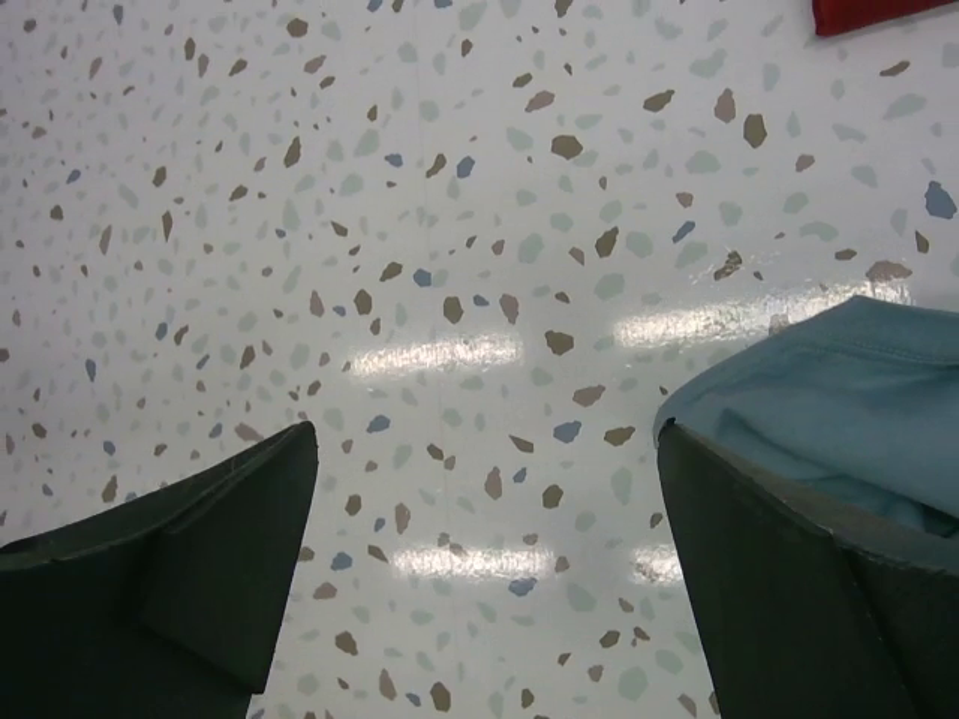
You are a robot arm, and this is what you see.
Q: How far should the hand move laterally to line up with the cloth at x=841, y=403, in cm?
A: Right 14.3 centimetres
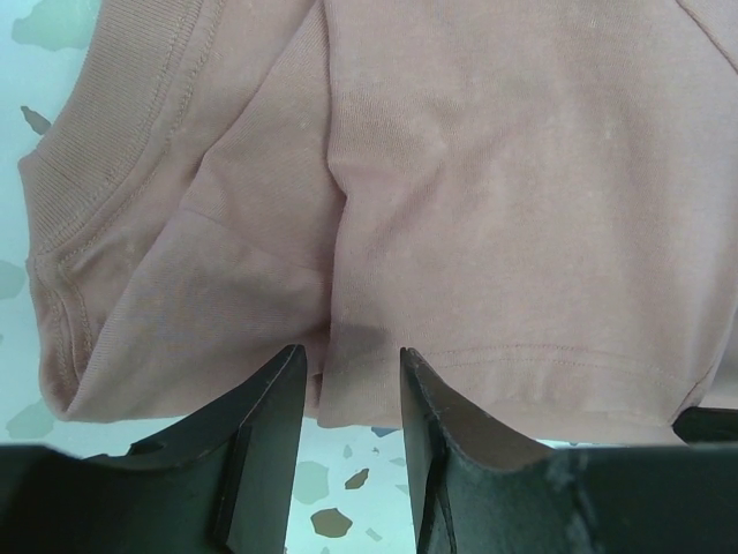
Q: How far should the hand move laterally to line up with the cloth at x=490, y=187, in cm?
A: Right 5.0 centimetres
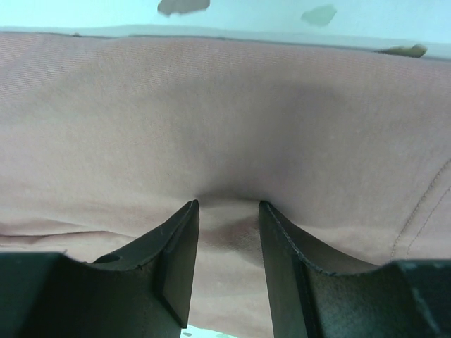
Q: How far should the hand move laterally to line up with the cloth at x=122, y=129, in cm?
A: Left 5.1 centimetres
